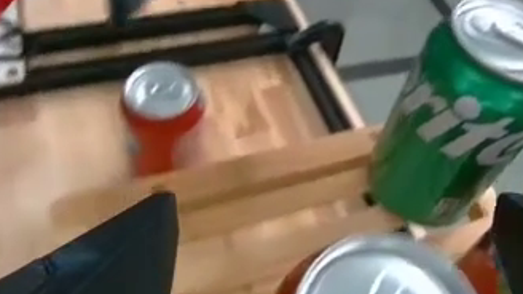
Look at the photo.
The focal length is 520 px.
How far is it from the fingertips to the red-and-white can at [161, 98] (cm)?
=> 30.7 centimetres
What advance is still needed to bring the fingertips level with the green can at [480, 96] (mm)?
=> 113 millimetres
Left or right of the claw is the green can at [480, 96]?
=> Right
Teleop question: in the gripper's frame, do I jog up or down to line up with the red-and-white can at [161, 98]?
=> Down
